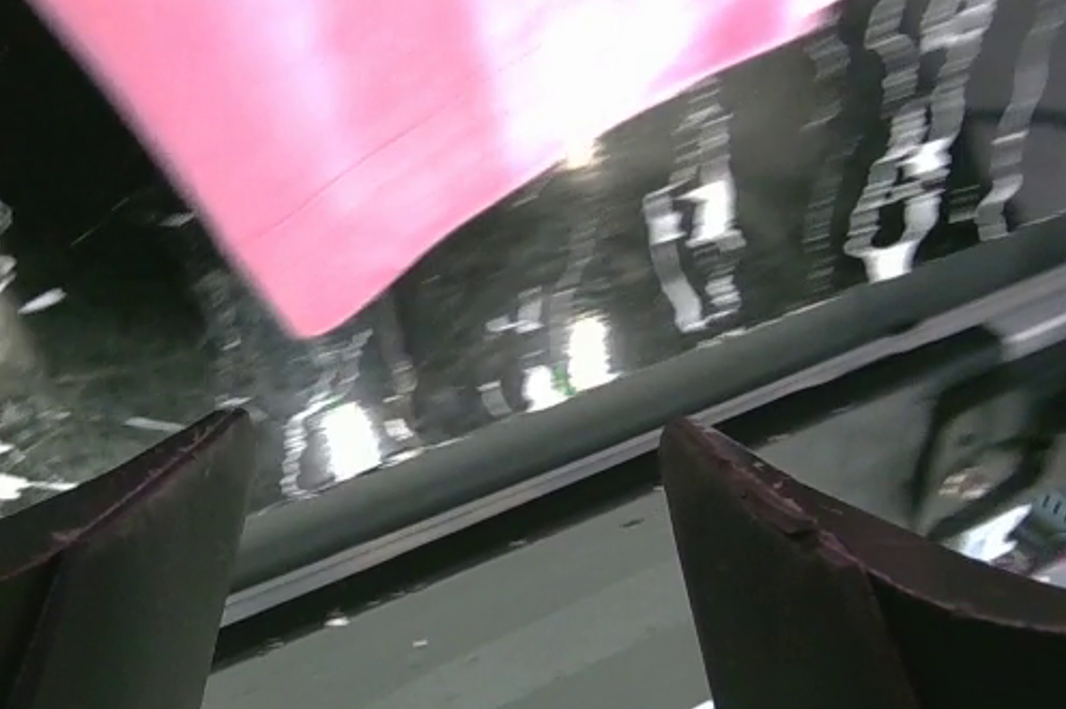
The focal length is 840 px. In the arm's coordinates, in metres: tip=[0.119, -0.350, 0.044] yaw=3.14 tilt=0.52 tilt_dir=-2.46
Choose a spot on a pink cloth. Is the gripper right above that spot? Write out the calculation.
Pink cloth: at (362, 16)
Where the gripper would land: (392, 348)
Gap right in the picture: about -0.004 m
Gap up in the picture: about 0.067 m
Picture right, in the arm's axes = (cos(yaw), sin(yaw)) = (cos(3.14), sin(3.14)) = (-1.000, 0.002)
Picture up, in the arm's axes = (-sin(yaw), cos(yaw)) = (-0.002, -1.000)
Move = gap right * picture right + gap up * picture up = -0.004 * (-1.000, 0.002) + 0.067 * (-0.002, -1.000) = (0.004, -0.067) m
Goal = tip + move = (0.119, -0.350) + (0.004, -0.067) = (0.123, -0.417) m
Length of the move = sqrt(0.004^2 + (-0.067)^2) = 0.067 m
Lined up (within 0.02 m)? 0.067 >= 0.02, so no
